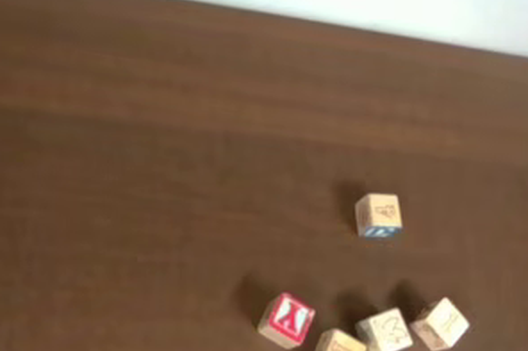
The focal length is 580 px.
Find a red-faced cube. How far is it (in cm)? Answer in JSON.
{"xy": [289, 318], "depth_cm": 45.0}
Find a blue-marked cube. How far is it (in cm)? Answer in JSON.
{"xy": [377, 209], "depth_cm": 51.4}
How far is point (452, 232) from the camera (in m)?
0.562
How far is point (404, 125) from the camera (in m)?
0.605
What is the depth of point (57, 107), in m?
0.511
